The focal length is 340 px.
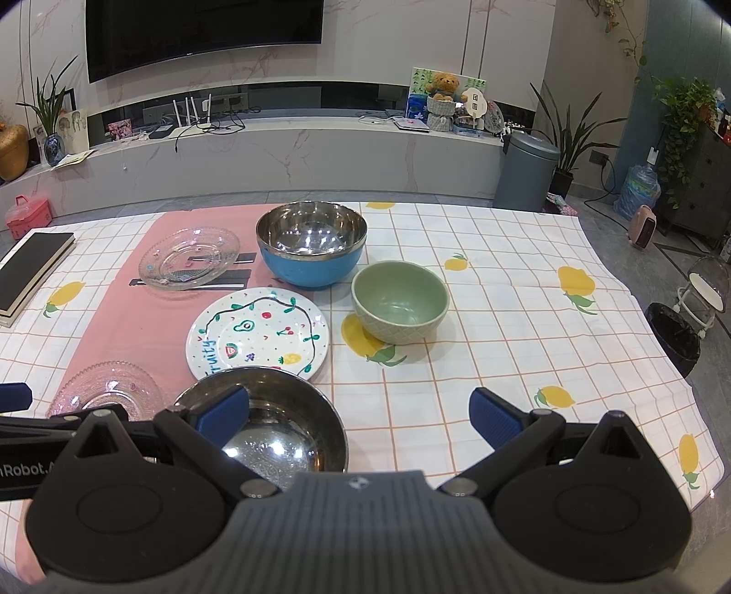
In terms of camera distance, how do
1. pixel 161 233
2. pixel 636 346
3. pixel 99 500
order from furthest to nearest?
1. pixel 161 233
2. pixel 636 346
3. pixel 99 500

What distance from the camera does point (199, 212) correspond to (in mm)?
546

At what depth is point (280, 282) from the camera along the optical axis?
16.44 inches

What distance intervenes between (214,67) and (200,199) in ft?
2.249

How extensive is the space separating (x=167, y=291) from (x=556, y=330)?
0.503 m

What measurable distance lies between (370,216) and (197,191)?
4.119ft

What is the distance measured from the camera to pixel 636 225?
4.869 ft

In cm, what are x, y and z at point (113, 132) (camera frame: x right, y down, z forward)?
(-137.2, -97.9, 134.3)

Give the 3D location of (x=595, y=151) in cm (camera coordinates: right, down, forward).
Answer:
(155.7, -103.6, 169.6)

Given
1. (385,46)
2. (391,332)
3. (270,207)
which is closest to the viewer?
(391,332)

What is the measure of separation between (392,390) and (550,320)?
0.247 metres

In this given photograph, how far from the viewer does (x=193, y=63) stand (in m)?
1.202

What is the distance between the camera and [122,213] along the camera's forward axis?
134.2 centimetres

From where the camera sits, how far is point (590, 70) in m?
1.288

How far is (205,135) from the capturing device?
126.7 cm

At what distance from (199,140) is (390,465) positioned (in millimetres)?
1532

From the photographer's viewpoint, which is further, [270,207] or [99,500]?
[270,207]

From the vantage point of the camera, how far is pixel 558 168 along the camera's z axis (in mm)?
1565

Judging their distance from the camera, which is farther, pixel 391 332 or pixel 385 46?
pixel 385 46

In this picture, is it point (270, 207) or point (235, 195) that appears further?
point (235, 195)

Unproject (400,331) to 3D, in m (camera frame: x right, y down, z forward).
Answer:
(0.037, 0.021, 0.313)

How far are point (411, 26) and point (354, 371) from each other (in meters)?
1.674

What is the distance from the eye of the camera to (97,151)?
49.01 inches
